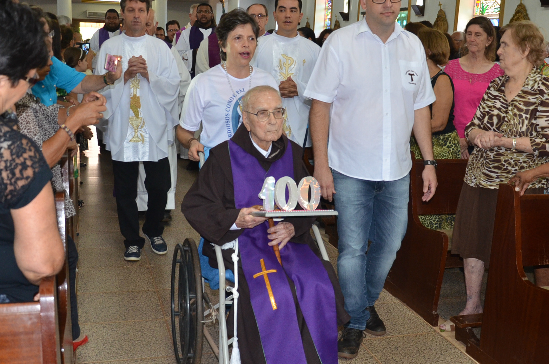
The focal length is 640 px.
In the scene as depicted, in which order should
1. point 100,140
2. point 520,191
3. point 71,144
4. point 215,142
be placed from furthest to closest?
point 100,140 > point 215,142 > point 520,191 > point 71,144

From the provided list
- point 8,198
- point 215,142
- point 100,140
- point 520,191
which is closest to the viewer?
point 8,198

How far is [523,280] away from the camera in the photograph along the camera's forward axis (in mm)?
2836

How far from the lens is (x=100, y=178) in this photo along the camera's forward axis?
25.2 feet

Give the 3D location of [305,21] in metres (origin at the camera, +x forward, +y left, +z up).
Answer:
(18.78, -0.92, 4.60)

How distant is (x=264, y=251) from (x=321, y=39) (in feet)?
17.8

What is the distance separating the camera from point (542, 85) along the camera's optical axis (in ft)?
10.2

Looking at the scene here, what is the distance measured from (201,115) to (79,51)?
372cm

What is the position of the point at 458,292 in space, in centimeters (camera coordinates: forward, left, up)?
(416, -122, -73)

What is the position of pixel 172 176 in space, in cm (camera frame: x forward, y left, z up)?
(589, 93, 5)

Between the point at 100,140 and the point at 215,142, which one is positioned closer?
the point at 215,142

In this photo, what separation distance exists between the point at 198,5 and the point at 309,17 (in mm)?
11146

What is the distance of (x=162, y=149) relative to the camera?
4786mm

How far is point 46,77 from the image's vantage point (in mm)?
2860

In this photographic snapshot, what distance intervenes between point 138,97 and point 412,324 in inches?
102

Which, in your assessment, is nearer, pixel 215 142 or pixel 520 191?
pixel 520 191

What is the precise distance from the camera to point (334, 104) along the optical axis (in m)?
3.24

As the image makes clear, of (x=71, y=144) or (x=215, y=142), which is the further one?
(x=215, y=142)

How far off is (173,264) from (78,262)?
66.0 inches

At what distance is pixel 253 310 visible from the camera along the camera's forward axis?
251 cm

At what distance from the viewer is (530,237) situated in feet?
9.78

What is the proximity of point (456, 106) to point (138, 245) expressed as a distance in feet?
7.97

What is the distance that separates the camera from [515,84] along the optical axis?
318cm
